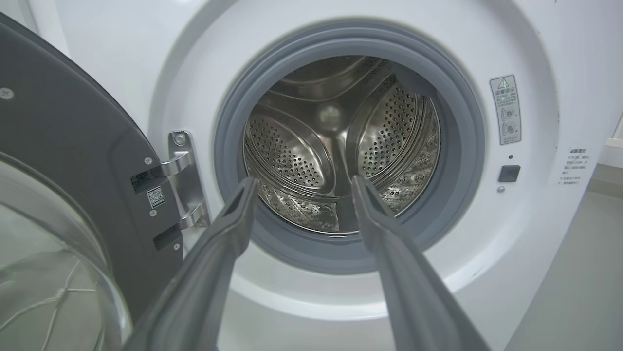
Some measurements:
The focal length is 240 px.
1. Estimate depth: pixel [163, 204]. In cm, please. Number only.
27.1
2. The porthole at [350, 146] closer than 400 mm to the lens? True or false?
False.
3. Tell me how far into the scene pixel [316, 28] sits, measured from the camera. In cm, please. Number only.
24.7
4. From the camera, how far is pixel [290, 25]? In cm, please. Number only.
24.5
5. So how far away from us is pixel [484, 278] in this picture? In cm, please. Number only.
34.7
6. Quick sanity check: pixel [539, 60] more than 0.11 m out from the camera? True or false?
True.
